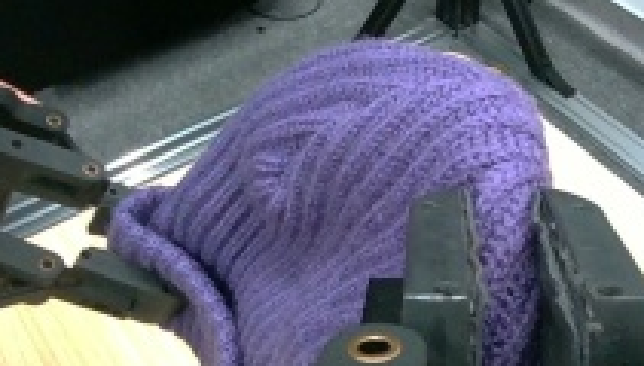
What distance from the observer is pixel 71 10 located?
4.853ft

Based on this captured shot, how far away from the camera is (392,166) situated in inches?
5.37

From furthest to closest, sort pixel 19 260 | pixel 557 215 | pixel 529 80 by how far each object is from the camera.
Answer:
pixel 529 80
pixel 19 260
pixel 557 215

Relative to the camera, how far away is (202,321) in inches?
8.77

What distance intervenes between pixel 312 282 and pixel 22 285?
10.4 cm

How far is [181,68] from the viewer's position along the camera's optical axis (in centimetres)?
168.6

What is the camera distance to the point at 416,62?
0.16 meters

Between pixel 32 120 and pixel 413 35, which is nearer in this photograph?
pixel 32 120

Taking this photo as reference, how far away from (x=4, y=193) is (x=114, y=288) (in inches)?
2.26

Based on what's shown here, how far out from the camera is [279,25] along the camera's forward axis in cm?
177.0

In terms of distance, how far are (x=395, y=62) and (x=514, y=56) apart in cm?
155.0

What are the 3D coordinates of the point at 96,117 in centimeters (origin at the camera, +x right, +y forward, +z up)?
(-48.6, 158.3, 14.4)

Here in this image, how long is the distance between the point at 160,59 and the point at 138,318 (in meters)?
1.55

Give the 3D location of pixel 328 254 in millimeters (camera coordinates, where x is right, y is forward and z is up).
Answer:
(2, 164, -17)

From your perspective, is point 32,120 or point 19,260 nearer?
point 19,260

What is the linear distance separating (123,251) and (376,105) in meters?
0.12

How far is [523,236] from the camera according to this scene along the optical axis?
0.340 feet

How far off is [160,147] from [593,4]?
109.2 centimetres

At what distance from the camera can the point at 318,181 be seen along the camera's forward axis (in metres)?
0.16

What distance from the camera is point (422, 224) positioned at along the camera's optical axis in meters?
0.09

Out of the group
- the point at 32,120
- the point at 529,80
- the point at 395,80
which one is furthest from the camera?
the point at 529,80

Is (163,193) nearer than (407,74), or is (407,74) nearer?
(407,74)

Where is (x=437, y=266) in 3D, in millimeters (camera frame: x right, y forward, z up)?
(15, 82, -11)
